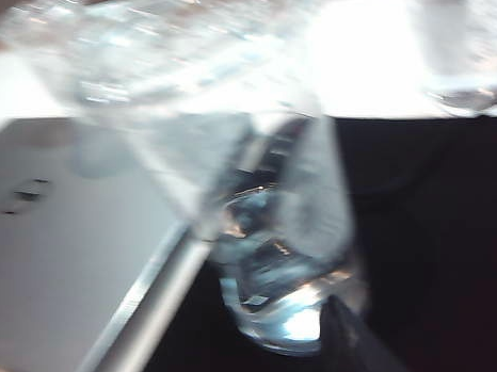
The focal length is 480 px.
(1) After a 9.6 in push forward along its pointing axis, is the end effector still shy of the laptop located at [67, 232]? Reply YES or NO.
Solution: NO
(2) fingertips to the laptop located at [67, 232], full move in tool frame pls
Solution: left by 7.7 cm / down by 15.0 cm / forward by 17.5 cm
